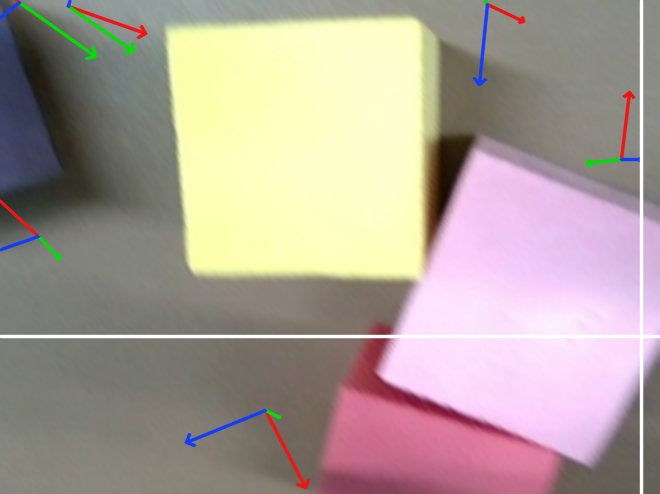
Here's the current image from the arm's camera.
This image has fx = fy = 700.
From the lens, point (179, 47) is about 170 mm away.
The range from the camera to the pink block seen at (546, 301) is 166 mm.
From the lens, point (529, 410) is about 172 mm away.
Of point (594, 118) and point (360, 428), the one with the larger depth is point (594, 118).
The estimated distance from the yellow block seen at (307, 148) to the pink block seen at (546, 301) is 68 mm.
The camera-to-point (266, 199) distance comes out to 173 mm.
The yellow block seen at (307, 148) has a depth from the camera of 168 mm.
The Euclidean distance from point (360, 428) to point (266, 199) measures 65 mm.
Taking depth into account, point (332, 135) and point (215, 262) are 44 mm apart.
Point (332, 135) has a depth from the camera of 166 mm.
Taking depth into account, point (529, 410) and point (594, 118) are 94 mm apart.
